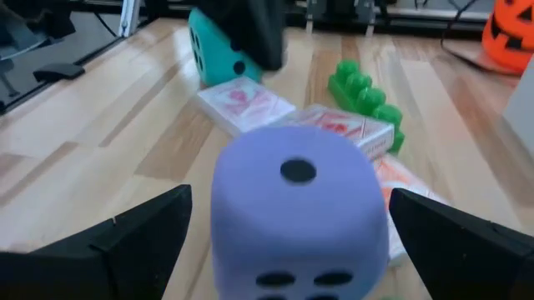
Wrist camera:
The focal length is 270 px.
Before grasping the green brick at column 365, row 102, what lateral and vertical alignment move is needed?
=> The offset is 84mm to the right and 8mm up.
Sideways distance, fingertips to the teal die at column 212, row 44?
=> It's 72mm to the left.
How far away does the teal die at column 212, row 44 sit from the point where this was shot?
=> Looks like 298mm.
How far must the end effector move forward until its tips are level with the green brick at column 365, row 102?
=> Around 166mm forward.
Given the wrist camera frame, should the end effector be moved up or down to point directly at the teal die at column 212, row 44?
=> Up, in the image.
